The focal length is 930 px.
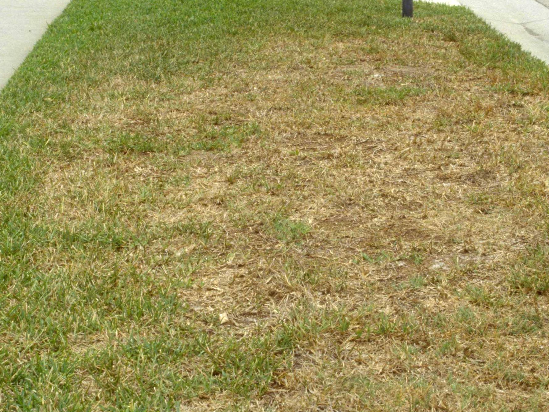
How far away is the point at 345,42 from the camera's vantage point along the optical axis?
7.58 metres

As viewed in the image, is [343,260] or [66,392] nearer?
[66,392]

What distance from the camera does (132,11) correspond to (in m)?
8.64

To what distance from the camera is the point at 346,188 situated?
4671 millimetres

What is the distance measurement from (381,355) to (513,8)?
22.8ft

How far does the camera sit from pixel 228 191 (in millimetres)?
4622

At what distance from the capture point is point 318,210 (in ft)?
14.5

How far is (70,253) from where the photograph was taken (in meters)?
3.94

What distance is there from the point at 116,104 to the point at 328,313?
9.55 feet

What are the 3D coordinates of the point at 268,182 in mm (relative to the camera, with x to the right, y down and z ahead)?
(-29, -119, 4740)

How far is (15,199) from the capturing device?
14.7 feet

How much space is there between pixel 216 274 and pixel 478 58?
3.94m

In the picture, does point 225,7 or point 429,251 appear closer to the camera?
point 429,251

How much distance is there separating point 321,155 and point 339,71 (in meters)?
1.79

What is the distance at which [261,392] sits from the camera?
3.03 m

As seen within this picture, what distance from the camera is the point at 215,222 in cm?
428

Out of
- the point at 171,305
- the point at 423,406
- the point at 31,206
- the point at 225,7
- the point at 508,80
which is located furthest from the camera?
the point at 225,7

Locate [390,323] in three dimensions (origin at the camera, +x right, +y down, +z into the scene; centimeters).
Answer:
(43, 43, 342)

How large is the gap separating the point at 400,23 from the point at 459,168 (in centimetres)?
353

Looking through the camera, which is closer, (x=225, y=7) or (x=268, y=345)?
(x=268, y=345)

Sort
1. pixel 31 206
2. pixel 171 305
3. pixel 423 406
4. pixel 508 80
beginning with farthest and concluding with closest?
pixel 508 80, pixel 31 206, pixel 171 305, pixel 423 406

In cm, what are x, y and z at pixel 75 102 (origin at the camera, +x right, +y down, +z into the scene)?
(-128, -67, 597)

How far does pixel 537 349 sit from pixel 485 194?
1.46 metres
